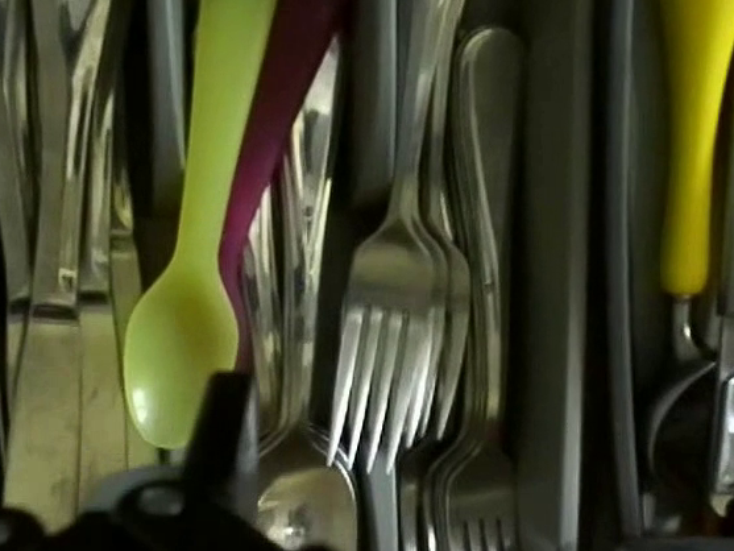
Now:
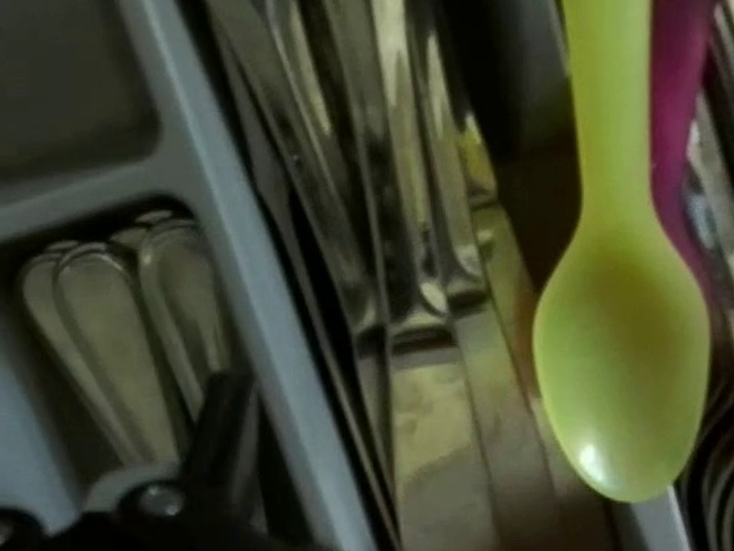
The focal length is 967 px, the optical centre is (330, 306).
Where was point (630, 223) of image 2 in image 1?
[202, 271]
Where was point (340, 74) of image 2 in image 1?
[41, 127]
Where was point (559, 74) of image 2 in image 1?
[178, 167]
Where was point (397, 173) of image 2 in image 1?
[64, 197]
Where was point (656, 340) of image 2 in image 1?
[203, 348]
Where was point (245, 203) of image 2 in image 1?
out of view
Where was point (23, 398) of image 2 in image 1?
out of view
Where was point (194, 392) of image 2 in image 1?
out of view
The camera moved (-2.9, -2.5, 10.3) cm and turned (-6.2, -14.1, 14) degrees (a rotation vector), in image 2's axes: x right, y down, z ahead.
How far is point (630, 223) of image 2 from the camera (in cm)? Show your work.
Same point in image 1: (202, 271)
Lens distortion: small
With the camera's turn undone = (202, 271) rotated by (6.2, 14.1, -14) degrees = (421, 169)
Parallax in x = 421 − 630 = -209 px
Pixels from centre = 421 − 330 = 91 px
Depth = (focal length × move right − pixels from centre × move ahead) / parallax = (967 × (-2.9) − 91 × 10.3) / (-209) = (-2804.3 − 937.3) / (-209) = -3741.6 / (-209) = 17.9 cm
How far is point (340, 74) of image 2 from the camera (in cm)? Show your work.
Same point in image 1: (41, 127)
Lens distortion: small
With the camera's turn undone = (41, 127) rotated by (6.2, 14.1, -14) degrees = (236, 74)
Parallax in x = 236 − 340 = -104 px
Pixels from centre = 236 − 330 = -94 px
Depth = (focal length × move right − pixels from centre × move ahead) / parallax = (967 × (-2.9) − (-94) × 10.3) / (-104) = (-2804.3 − (-968.2)) / (-104) = -1836.1 / (-104) = 17.7 cm
